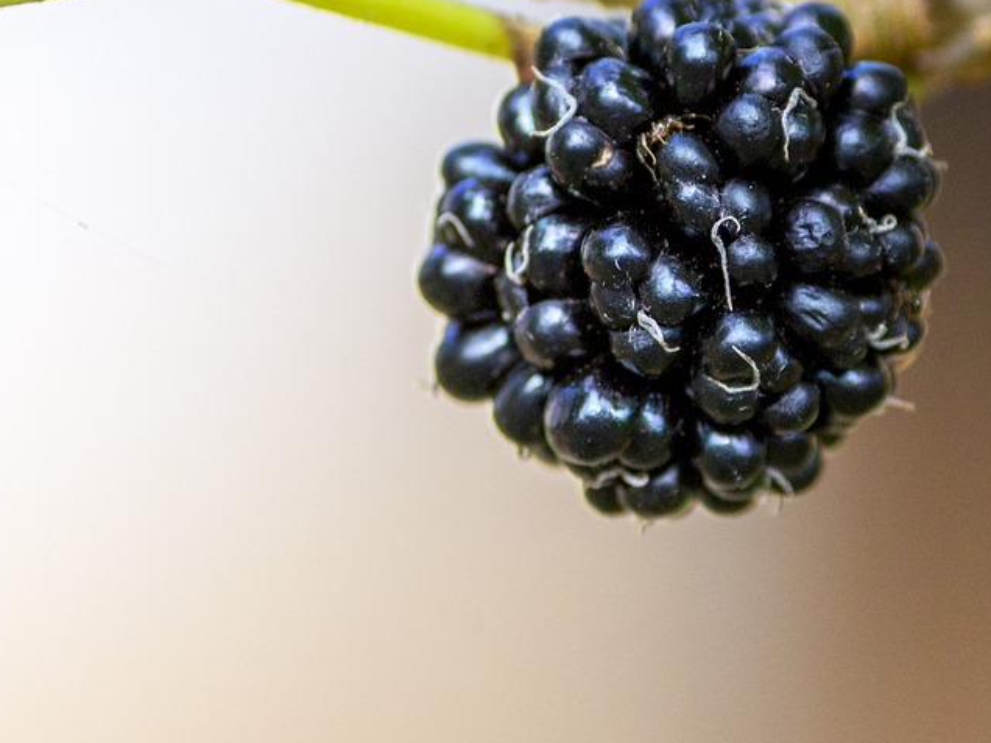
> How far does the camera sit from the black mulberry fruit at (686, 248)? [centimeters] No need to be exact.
5
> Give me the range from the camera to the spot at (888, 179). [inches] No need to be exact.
2
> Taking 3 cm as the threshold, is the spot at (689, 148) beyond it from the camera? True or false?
true
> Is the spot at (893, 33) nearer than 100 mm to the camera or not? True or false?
true
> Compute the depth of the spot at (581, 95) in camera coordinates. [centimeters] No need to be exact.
5
